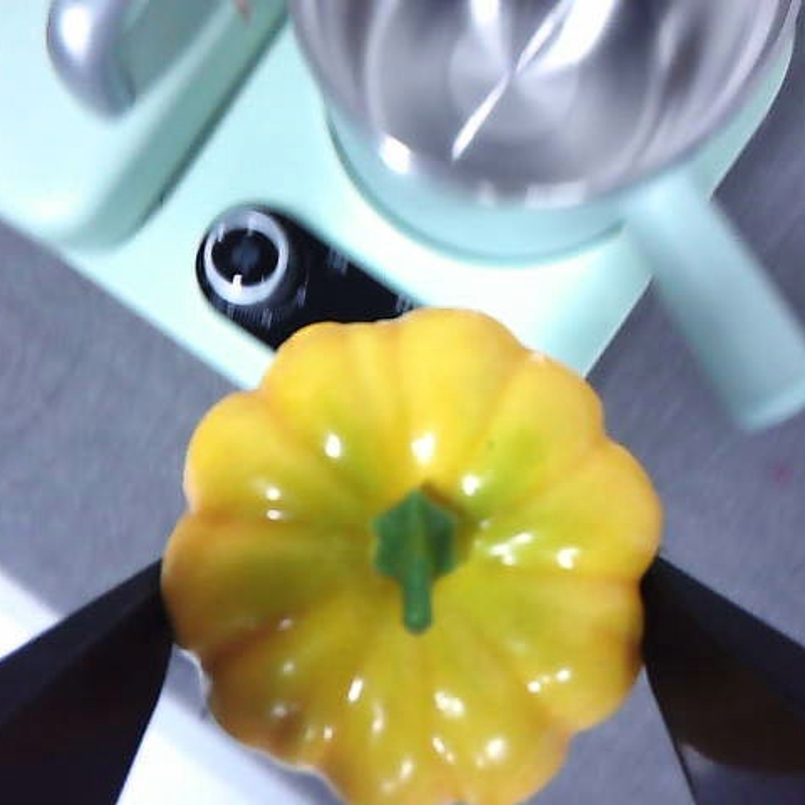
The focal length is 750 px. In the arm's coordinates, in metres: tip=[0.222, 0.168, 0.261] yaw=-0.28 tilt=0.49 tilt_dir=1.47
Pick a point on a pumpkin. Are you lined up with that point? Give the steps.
Pumpkin: at (411, 555)
Going straight down, the gripper lands at: (410, 581)
Error right in the picture ≈ 0.002 m
Error up in the picture ≈ 0.007 m
Picture right, in the arm's axes = (cos(yaw), sin(yaw)) = (cos(-0.28), sin(-0.28)) = (0.961, -0.276)
Picture up, in the arm's axes = (-sin(yaw), cos(yaw)) = (0.276, 0.961)
Move = error right * picture right + error up * picture up = 0.002 * (0.961, -0.276) + 0.007 * (0.276, 0.961) = (0.004, 0.006) m
New position = tip + move = (0.222, 0.168) + (0.004, 0.006) = (0.226, 0.174) m
Length of the move = sqrt(0.004^2 + 0.006^2) = 0.007 m
Lined up (within 0.02 m)? 0.007 < 0.02, so yes
